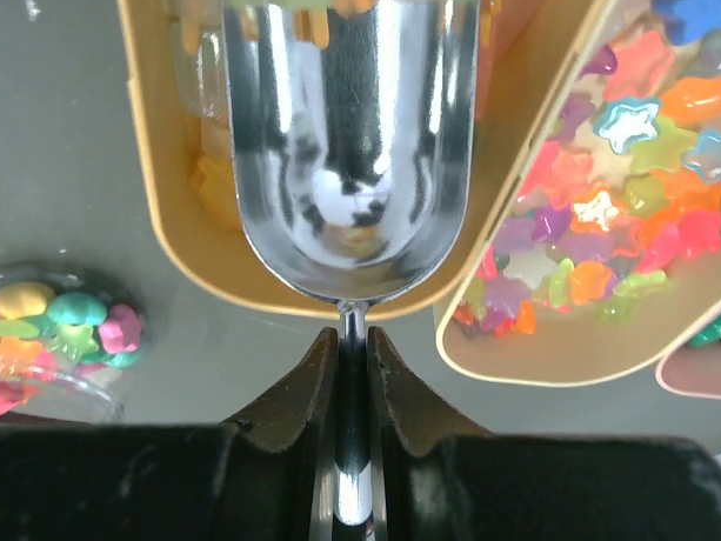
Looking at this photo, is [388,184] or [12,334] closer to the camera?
[388,184]

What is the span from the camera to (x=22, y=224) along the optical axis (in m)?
0.20

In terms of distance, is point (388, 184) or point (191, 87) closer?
point (388, 184)

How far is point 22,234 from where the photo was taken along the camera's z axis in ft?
0.66

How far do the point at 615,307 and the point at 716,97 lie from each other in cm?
9.5

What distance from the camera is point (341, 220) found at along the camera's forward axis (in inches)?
4.28

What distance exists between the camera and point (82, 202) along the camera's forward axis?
18.9cm

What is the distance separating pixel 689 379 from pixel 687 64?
160 mm

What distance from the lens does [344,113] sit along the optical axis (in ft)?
0.31

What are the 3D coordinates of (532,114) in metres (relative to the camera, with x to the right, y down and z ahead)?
(0.044, -0.040, 0.116)

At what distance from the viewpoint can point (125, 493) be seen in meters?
0.03

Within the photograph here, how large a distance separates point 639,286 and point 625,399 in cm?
16.7

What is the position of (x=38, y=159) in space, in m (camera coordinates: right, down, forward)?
(-0.122, -0.042, 0.174)

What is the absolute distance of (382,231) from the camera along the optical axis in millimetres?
110

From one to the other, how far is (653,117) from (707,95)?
1.5 centimetres

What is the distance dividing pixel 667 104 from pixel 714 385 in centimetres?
15.9

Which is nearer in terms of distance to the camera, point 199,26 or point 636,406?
point 199,26

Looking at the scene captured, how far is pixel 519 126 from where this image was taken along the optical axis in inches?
4.79

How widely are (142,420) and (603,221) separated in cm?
32.6

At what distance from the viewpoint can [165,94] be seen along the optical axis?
129 millimetres

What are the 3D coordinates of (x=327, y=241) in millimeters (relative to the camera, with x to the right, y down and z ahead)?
(-8, -7, 110)

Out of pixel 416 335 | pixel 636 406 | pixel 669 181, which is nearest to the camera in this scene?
pixel 669 181

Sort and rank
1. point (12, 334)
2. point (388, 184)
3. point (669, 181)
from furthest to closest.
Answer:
1. point (12, 334)
2. point (669, 181)
3. point (388, 184)
